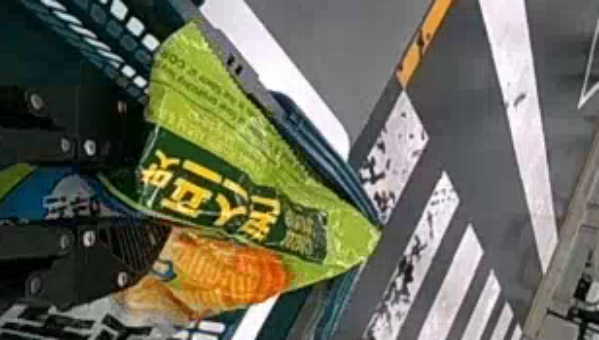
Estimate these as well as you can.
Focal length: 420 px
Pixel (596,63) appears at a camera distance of 481 cm.
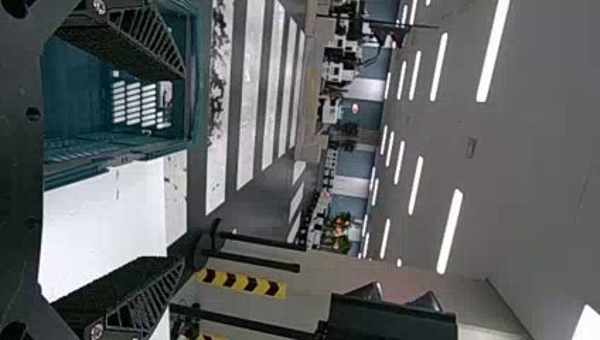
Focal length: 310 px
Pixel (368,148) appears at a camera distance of 1381 cm.
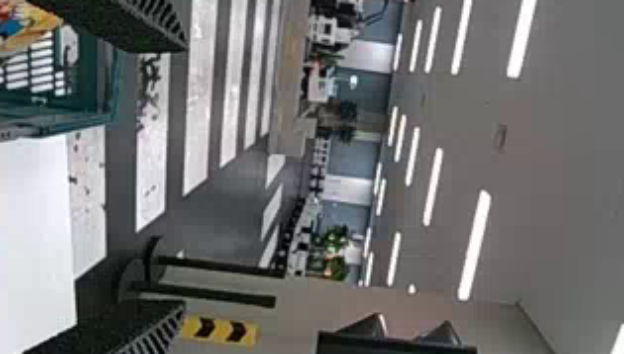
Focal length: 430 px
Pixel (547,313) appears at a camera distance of 277 cm.
